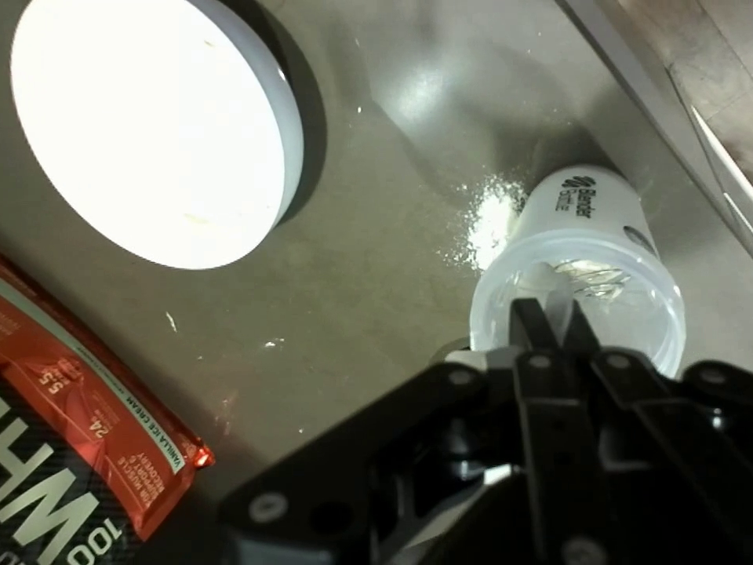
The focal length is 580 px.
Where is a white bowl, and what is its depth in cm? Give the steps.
Position in the image: (158, 111)
Edges: (26, 134), (302, 134)
Span in pixels = 302 - 26 = 276 px
True span: about 16.0 cm
Distance = focal length * true span / span in pixels = 580 * 16.0 / 276 = 33.6 cm
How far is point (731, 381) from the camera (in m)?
0.12
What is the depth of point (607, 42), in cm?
31.9
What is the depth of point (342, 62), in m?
0.34
